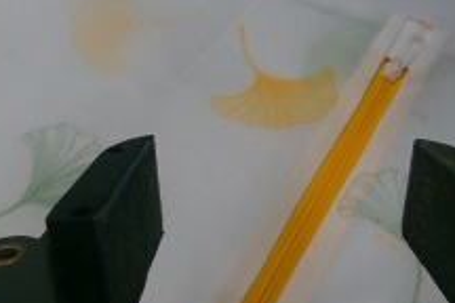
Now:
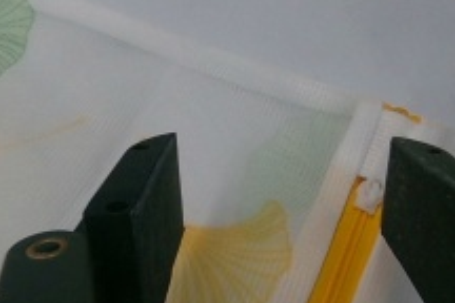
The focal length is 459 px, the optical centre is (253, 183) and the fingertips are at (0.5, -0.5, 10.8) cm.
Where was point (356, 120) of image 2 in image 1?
[386, 27]
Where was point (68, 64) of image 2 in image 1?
out of view
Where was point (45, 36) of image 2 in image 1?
out of view
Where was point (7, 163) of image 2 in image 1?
[152, 32]
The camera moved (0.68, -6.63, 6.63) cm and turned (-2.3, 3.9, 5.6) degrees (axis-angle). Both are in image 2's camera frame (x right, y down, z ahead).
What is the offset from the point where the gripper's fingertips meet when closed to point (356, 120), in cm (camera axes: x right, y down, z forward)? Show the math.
Same point in image 1: (386, 27)
Lens distortion: small
Without the rotation = (386, 27) rotated by (2.3, -3.9, -5.6) degrees = (338, -2)
Disparity in y = -2 - 120 = -122 px
Pixels from centre = -2 - 183 = -185 px
Depth = (focal length * move down - pixels from centre * move ahead) / disparity = (459 * (-6.63) - (-185) * 6.63) / (-122) = (-3043.17 - (-1226.55)) / (-122) = -1816.62 / (-122) = 14.9 cm
Right of the camera = (x - centre x) * depth / focal length = (356 - 253) * 14.9 / 459 = 3.3 cm
Down from the camera = (y - centre y) * depth / focal length = (120 - 183) * 14.9 / 459 = -2.0 cm
From the fingertips = (right, down, depth) - fingertips = (3.3, -2.0, 14.9) - (0.5, -0.5, 10.8) = (2.8, -1.5, 4.1) cm
Between the fingers? no
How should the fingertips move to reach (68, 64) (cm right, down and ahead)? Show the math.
Same point in image 1: out of view, so can't triangulate
Depth: about 15.5 cm
Right of the camera = (x - centre x) * depth / focal length = (68 - 253) * 15.5 / 459 = -6.2 cm
Down from the camera = (y - centre y) * depth / focal length = (64 - 183) * 15.5 / 459 = -4.0 cm
From the fingertips = (right, down, depth) - fingertips = (-6.2, -4.0, 15.5) - (0.5, -0.5, 10.8) = (-6.7, -3.5, 4.7) cm
Between the fingers? no
